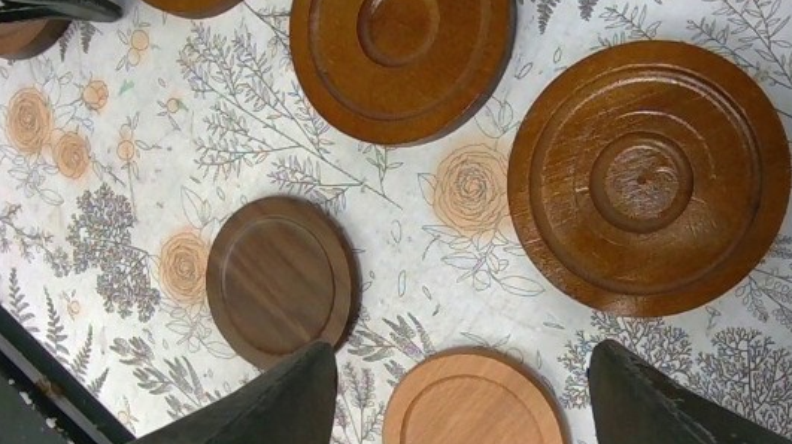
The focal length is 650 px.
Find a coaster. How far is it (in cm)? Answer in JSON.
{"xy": [651, 172], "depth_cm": 25.8}
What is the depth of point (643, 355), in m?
0.271
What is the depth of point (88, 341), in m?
0.383
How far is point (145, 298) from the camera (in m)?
0.365
